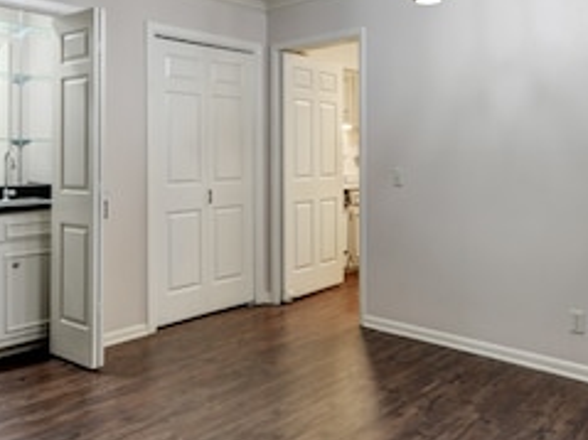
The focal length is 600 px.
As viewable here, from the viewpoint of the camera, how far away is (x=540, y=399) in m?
3.13

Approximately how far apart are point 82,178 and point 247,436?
1.88 meters

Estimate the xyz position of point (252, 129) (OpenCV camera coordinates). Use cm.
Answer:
(-33, -79, 505)

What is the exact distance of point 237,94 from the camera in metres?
4.92

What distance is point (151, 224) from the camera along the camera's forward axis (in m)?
4.43

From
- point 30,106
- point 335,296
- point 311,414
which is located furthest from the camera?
point 335,296

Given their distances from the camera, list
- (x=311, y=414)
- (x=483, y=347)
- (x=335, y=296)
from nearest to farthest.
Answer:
(x=311, y=414)
(x=483, y=347)
(x=335, y=296)

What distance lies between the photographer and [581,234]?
325 cm

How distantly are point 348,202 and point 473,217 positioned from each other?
8.72ft

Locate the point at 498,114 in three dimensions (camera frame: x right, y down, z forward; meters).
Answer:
(1.27, -0.66, 3.53)

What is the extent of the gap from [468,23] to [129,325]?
307 cm

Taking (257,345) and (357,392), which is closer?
(357,392)

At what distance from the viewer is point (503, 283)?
12.0ft

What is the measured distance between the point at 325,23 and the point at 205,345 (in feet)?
8.28

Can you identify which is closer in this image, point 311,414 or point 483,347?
point 311,414

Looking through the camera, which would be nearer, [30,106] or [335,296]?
[30,106]

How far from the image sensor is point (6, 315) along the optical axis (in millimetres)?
3975

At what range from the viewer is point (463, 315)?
3876mm

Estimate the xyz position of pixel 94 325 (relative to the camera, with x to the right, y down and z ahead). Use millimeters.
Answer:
(-1153, 600, 3720)

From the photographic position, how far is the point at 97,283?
3.71 m

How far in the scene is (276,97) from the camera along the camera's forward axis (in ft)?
16.4

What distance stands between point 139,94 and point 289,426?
2501 millimetres

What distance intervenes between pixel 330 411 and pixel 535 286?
142 centimetres
